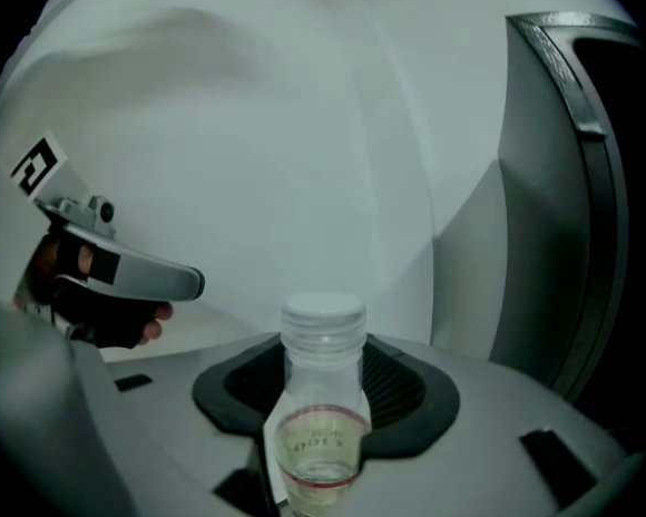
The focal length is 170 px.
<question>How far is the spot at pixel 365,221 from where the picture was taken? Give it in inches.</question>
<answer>17.1 in.</answer>
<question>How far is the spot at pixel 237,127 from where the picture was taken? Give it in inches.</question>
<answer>8.8 in.</answer>
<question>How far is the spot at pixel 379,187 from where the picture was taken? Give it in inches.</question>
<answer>16.6 in.</answer>
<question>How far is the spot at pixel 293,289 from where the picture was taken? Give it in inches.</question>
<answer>12.3 in.</answer>
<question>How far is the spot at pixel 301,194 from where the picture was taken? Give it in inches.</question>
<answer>12.3 in.</answer>
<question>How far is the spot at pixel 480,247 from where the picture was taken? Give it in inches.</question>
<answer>12.4 in.</answer>
